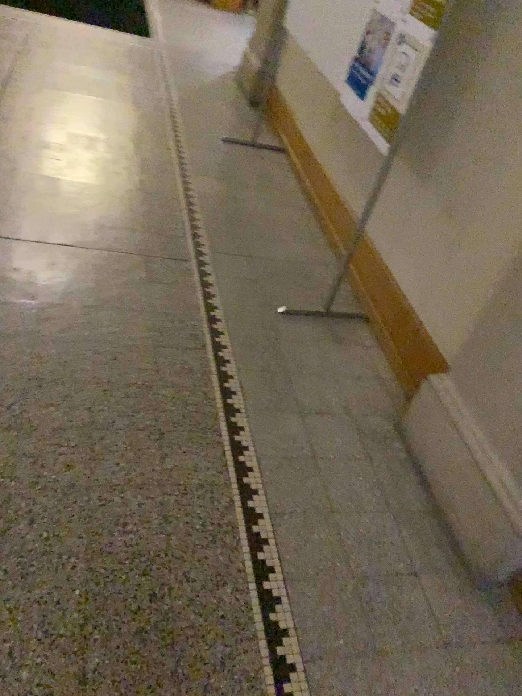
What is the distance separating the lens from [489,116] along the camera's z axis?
6.39 feet

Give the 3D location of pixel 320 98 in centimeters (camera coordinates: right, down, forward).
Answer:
(35, -141, 333)

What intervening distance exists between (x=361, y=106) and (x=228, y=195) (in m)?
1.12

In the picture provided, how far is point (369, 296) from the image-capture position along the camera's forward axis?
263 cm

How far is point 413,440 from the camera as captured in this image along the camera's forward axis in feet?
6.57

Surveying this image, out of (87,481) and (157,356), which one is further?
(157,356)

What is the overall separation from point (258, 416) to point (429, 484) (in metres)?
0.60

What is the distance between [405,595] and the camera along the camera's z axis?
1.56 metres

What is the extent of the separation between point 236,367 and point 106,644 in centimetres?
105

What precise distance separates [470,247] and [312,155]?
5.74 feet

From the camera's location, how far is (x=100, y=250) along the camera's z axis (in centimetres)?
248

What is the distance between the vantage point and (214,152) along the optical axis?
365 cm

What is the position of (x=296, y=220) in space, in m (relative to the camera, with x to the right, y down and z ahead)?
(0.20, -0.67, 3.19)

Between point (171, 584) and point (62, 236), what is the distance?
1.62 meters

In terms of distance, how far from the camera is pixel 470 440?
1719mm

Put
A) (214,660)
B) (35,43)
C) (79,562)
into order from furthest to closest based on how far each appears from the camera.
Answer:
(35,43)
(79,562)
(214,660)

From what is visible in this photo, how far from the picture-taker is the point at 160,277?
2.44 m

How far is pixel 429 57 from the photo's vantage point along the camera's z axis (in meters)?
2.19

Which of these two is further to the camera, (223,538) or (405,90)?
(405,90)

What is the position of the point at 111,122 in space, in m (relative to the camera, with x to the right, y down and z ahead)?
(-0.93, -1.36, 3.59)

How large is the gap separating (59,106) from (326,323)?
2.34 metres

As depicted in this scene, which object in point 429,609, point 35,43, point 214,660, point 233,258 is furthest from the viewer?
point 35,43

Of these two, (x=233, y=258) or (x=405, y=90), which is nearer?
(x=405, y=90)
